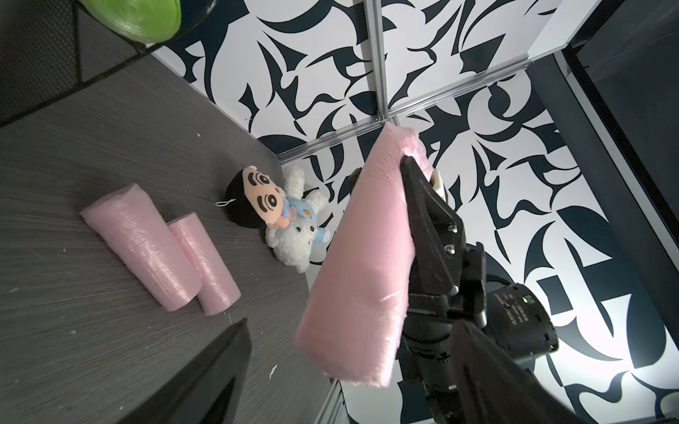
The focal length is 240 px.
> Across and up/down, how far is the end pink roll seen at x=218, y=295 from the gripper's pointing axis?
left: 18.5 centimeters and down: 17.7 centimeters
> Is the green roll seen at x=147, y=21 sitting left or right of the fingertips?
left
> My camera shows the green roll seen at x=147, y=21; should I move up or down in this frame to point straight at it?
up
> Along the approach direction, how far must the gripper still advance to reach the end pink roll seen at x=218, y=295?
approx. 18.8 centimeters
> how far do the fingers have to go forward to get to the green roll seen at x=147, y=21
approx. 12.1 centimeters
